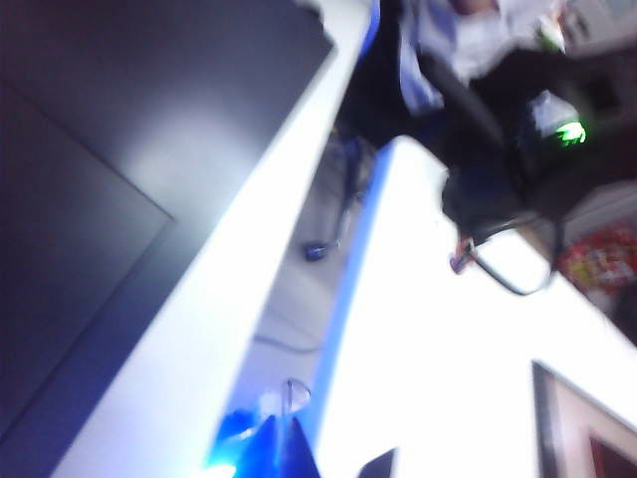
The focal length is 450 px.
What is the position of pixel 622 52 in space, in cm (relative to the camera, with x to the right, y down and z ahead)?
(65.6, -41.7, 100.3)

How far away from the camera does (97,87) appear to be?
0.122m

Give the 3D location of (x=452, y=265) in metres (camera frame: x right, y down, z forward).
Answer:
(0.097, 0.020, 0.350)

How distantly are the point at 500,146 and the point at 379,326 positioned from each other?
0.184m

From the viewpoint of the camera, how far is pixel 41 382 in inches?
3.49

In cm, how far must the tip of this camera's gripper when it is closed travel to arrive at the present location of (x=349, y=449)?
14.1

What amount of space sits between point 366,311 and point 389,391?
0.154ft

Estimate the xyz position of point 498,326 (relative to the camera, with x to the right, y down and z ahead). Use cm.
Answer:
(13.5, 6.8, 35.7)

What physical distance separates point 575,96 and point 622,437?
0.305 metres

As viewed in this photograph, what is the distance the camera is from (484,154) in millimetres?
368

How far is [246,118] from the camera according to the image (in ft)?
0.522

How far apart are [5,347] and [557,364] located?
40.6 cm

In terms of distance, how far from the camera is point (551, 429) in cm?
33.3

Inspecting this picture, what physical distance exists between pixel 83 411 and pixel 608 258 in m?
2.247

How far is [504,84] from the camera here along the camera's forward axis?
1.092 metres

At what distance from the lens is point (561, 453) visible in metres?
0.328

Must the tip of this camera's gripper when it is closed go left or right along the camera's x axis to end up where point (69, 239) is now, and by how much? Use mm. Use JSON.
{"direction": "left", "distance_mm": 49}

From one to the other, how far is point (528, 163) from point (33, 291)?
30.3 centimetres

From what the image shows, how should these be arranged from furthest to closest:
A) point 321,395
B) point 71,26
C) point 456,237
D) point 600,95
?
point 456,237 → point 600,95 → point 321,395 → point 71,26

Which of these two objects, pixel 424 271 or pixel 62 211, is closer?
pixel 62 211

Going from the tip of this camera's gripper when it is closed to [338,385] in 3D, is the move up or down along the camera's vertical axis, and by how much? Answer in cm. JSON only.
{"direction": "down", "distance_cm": 3.7}

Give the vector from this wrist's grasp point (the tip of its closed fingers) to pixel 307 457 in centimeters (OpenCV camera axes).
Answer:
(0.6, -0.1, -1.7)

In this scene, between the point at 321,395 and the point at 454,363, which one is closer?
the point at 321,395

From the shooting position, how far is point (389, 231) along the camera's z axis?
32.2 cm

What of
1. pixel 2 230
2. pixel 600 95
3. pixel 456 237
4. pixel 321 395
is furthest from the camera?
pixel 456 237

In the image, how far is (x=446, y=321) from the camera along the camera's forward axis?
1.041 feet

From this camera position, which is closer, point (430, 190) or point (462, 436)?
point (462, 436)
